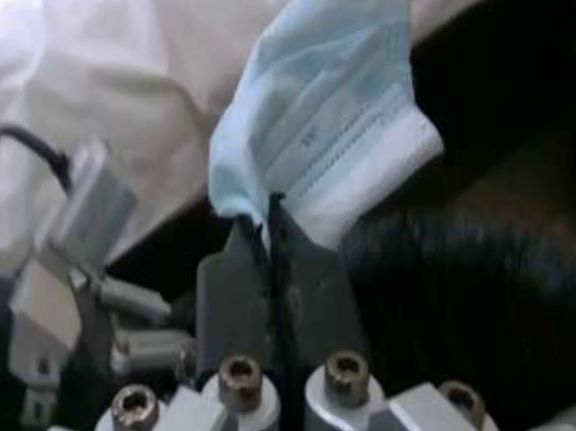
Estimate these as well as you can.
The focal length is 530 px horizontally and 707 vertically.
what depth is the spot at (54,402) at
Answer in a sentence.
The spot at (54,402) lies at roughly 21.0 centimetres from the camera.

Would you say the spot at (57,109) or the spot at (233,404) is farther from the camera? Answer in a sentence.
Between the spot at (57,109) and the spot at (233,404), the greater distance from the camera belongs to the spot at (57,109).

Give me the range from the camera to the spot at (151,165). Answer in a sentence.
Measured from the camera, the spot at (151,165) is 50.7 centimetres away.

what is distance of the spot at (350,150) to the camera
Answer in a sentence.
The camera is separated from the spot at (350,150) by 15.2 centimetres.

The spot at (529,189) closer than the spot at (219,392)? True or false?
False.

